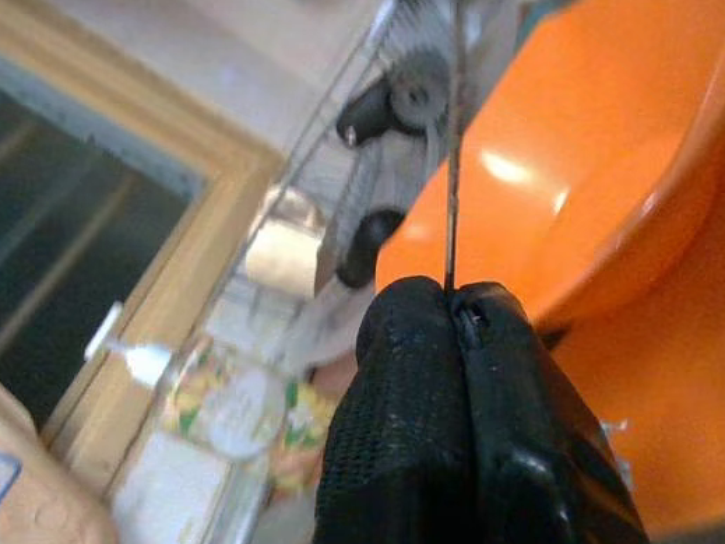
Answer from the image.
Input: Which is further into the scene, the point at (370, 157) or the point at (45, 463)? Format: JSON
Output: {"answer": "point at (370, 157)"}
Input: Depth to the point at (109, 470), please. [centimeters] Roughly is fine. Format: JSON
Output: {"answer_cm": 48}
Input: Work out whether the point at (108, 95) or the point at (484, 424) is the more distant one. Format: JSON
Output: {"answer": "point at (108, 95)"}
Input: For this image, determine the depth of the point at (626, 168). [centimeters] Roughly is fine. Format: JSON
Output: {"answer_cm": 24}
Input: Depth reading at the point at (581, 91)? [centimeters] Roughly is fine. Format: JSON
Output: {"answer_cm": 25}
